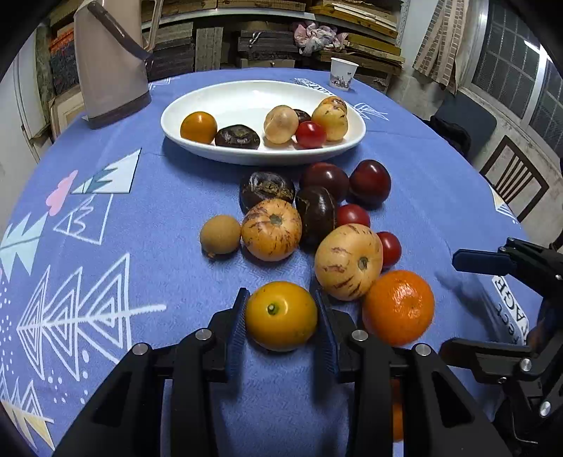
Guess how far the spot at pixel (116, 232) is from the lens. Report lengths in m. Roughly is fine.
approx. 0.15 m
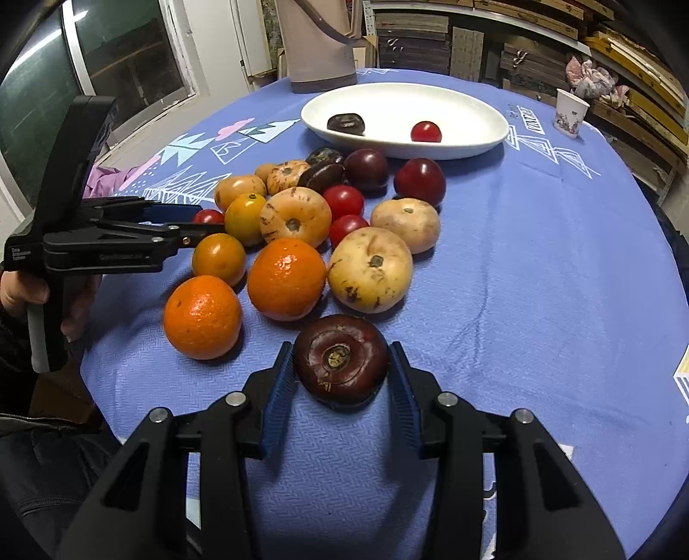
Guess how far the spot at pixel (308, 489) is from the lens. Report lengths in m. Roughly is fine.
approx. 0.10 m
